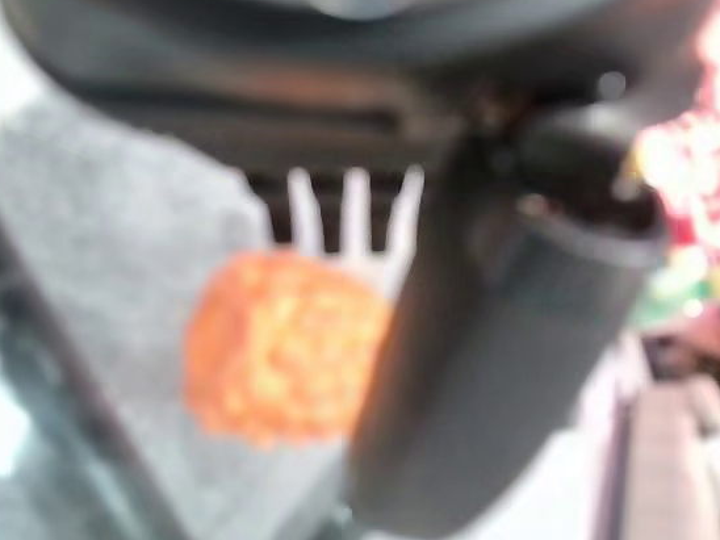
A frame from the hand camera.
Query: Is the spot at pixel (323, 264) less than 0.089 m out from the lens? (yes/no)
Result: No
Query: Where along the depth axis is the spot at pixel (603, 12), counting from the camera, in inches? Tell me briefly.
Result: In this image, the depth of the spot at pixel (603, 12) is roughly 1.7 in.
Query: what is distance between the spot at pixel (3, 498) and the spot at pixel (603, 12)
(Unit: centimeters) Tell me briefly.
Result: Going straight from the spot at pixel (3, 498) to the spot at pixel (603, 12) covers 21.9 cm.
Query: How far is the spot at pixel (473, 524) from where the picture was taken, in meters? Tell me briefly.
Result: The estimated depth of the spot at pixel (473, 524) from the camera is 0.078 m.
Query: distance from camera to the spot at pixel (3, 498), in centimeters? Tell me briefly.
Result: The depth of the spot at pixel (3, 498) is 14.2 cm.
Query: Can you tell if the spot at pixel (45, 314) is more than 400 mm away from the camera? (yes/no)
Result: No
